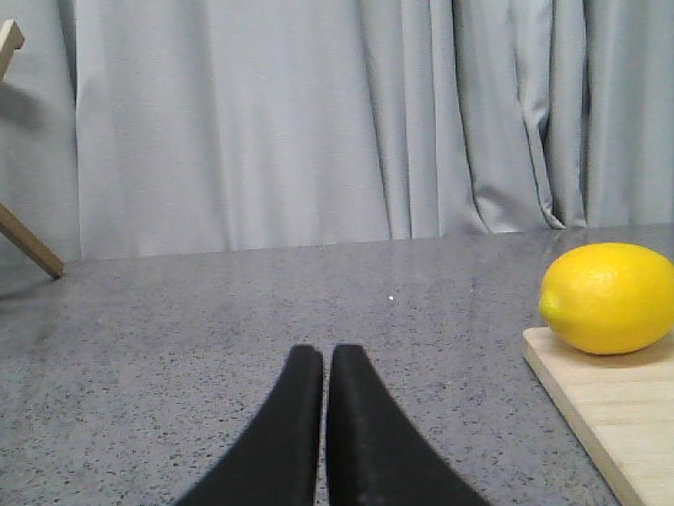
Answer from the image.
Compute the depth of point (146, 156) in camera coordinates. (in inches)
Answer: ~27.7 inches.
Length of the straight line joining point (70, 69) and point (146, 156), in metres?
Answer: ~0.132 metres.
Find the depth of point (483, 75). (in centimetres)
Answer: ~67.2 centimetres.
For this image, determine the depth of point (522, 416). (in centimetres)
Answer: ~34.5 centimetres.
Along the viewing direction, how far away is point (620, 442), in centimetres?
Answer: ~28.5 centimetres.
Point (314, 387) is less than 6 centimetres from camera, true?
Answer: Nope.
